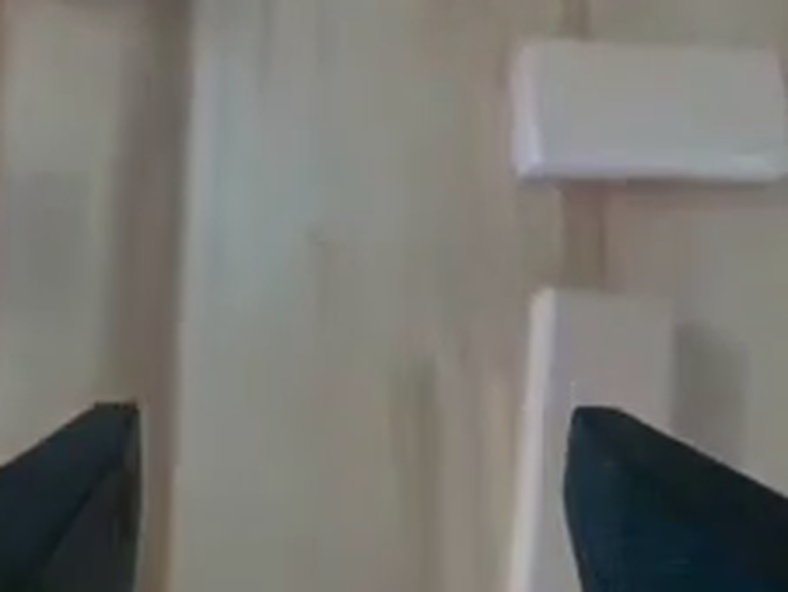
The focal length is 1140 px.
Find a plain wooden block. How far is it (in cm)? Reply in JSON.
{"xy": [632, 113], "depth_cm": 25.7}
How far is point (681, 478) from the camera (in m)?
0.089
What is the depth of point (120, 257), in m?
0.256
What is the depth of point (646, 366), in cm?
25.7
